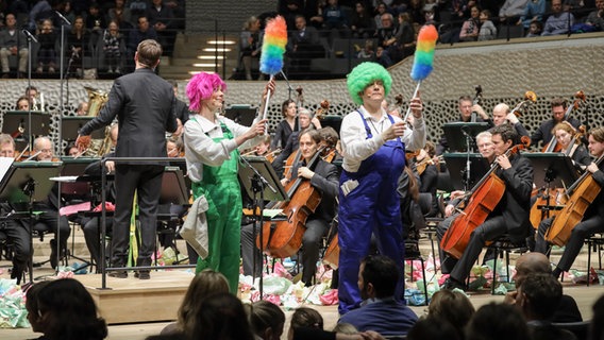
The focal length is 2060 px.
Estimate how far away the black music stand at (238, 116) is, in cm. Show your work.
Edges: (224, 114), (256, 114)
Physical size ≈ 37.8 cm
Size in pixels = 256 - 224 = 32 px
Distance from the camera = focal length · physical size / size in pixels = 2060 · 37.8 / 32 = 2433.4 cm
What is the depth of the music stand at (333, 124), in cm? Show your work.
Edges: (320, 120), (342, 120)
Physical size ≈ 25.4 cm
Size in pixels = 342 - 320 = 22 px
Distance from the camera = focal length · physical size / size in pixels = 2060 · 25.4 / 22 = 2378.4 cm
